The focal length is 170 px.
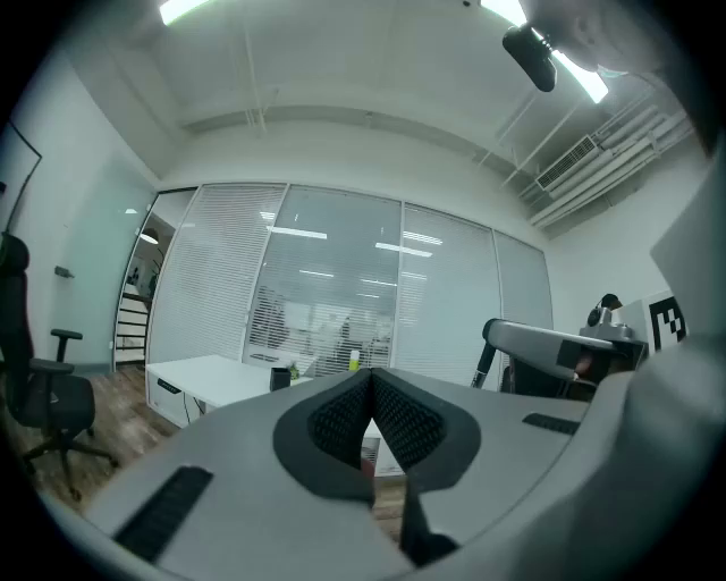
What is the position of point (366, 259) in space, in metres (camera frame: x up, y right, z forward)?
(0.225, 0.020, 1.319)

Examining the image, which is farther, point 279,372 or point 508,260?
point 508,260

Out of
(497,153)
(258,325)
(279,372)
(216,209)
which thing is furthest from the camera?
(497,153)

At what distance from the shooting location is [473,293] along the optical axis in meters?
1.392

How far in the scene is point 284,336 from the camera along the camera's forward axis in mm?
1116

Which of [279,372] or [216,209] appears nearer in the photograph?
[279,372]

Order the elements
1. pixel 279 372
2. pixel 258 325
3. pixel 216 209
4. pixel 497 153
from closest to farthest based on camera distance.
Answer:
pixel 279 372 < pixel 258 325 < pixel 216 209 < pixel 497 153

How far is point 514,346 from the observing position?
0.112 meters

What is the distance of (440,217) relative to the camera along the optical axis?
5.020 feet

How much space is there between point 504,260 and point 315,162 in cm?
221.6

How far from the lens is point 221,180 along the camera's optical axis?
1.266 meters

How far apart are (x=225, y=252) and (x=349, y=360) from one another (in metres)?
1.301

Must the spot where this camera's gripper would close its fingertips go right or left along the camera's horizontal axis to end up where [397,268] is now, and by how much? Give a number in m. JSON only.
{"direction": "right", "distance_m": 0.255}

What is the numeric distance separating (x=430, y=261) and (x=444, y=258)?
0.495ft

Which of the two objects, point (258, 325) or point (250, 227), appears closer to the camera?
point (258, 325)

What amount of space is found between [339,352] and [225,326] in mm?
881

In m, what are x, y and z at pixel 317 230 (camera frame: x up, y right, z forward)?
(0.463, -0.383, 1.317)

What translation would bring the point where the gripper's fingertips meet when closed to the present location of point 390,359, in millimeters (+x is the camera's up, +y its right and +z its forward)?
(-456, 180, 1052)

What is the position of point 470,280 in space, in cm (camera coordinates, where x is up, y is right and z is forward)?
(6.6, 96.4, 141.6)

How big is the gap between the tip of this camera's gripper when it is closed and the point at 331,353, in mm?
1124

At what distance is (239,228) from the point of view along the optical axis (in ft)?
4.026

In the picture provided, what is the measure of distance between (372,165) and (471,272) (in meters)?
1.457

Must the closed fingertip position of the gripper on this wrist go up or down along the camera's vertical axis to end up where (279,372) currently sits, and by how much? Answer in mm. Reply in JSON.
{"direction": "down", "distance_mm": 371}

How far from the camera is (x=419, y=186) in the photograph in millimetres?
1571

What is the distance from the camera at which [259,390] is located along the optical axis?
693 mm

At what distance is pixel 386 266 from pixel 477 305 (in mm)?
903

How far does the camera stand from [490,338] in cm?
13.3
